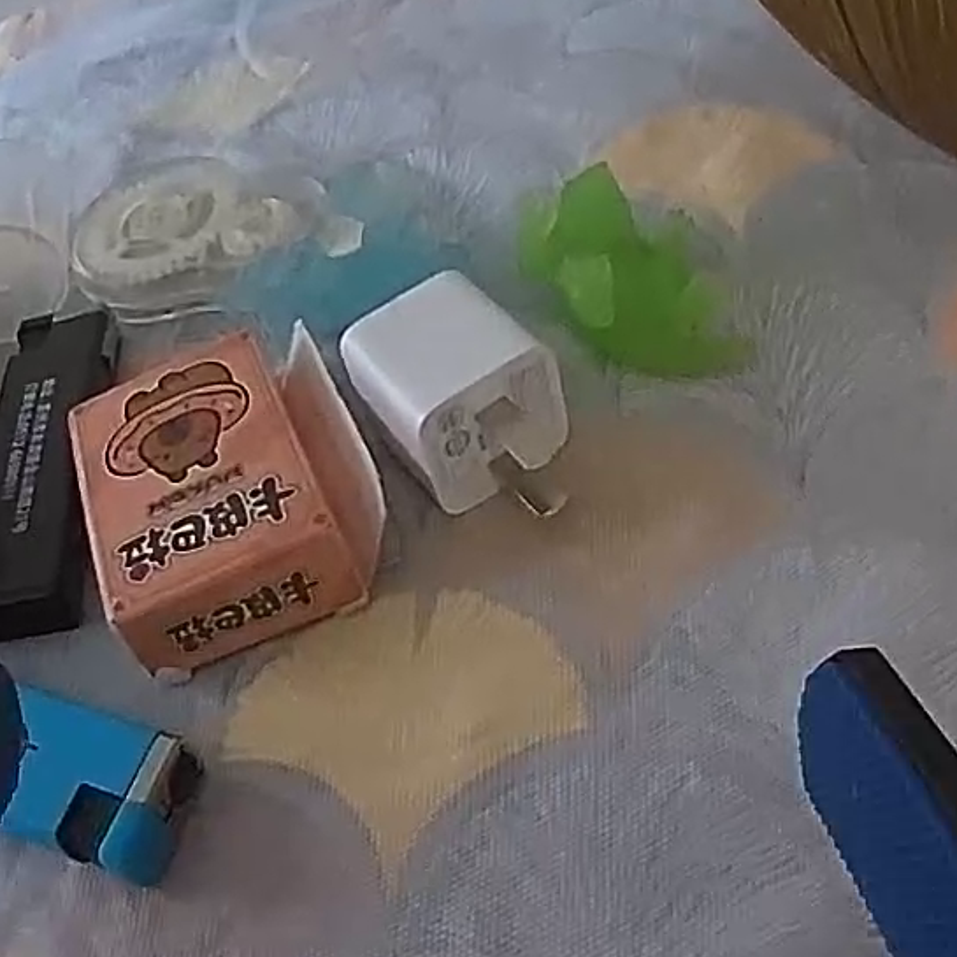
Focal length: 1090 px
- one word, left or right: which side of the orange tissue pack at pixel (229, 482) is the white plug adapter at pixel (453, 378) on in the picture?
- right
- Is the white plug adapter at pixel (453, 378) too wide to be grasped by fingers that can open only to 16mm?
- yes
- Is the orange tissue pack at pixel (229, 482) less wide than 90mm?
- yes
